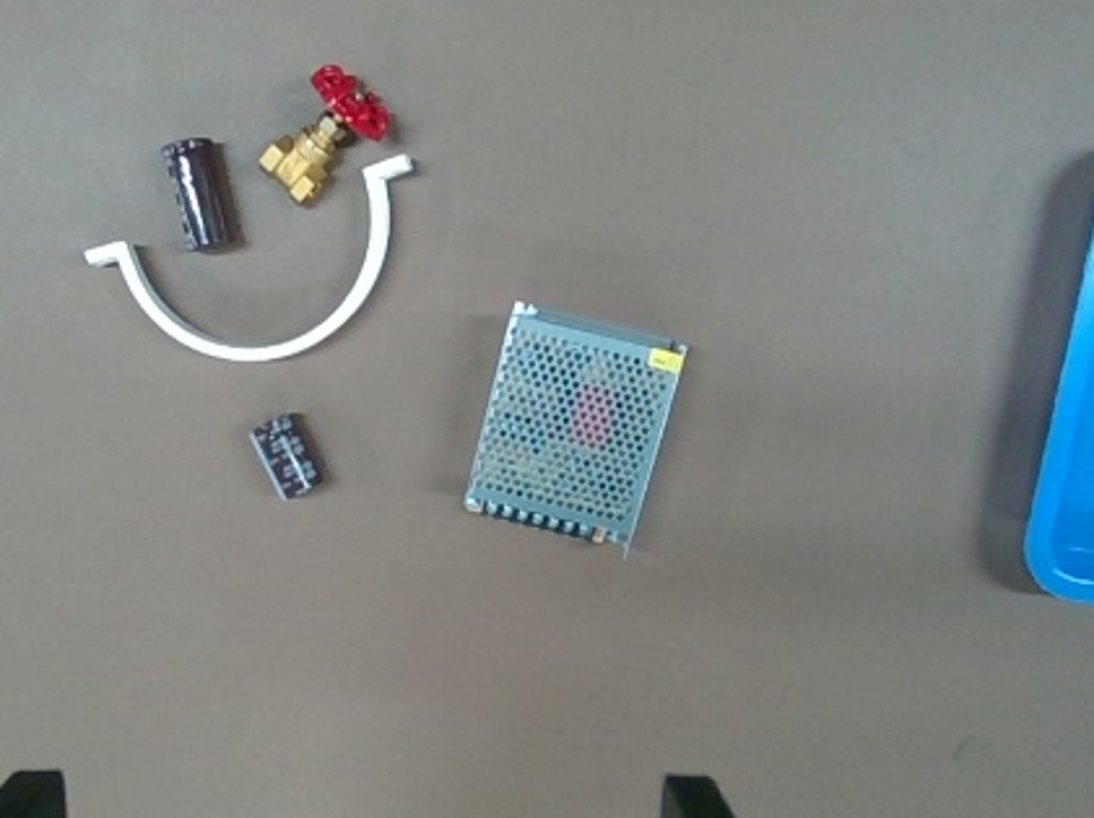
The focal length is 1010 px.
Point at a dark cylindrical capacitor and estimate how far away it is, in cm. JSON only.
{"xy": [190, 159], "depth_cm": 57.1}
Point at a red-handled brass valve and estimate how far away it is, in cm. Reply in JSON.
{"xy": [300, 159], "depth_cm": 57.2}
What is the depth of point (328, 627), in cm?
65.0
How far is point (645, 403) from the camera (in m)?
0.576
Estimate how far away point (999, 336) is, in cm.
59.3
